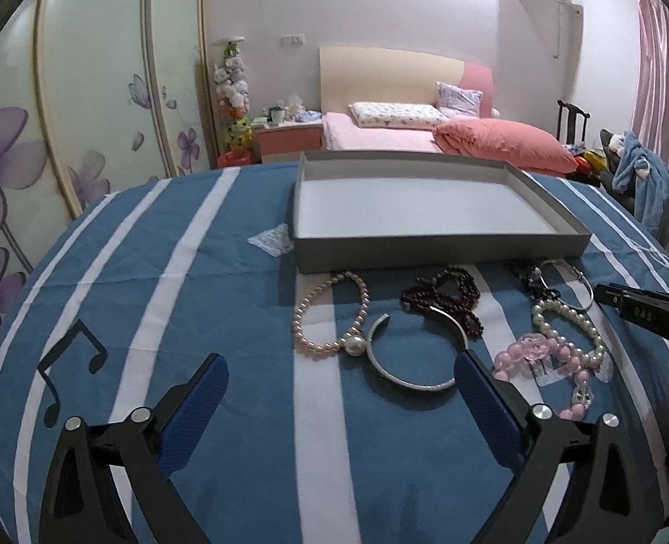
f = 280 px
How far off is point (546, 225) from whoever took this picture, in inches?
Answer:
11.2 inches.
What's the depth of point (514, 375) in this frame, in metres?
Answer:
0.150 metres.
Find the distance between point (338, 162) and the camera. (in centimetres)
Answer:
36.1 centimetres.
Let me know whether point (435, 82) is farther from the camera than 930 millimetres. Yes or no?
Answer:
Yes.
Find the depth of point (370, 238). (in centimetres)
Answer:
20.4 centimetres.
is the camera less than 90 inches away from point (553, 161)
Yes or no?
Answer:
Yes.
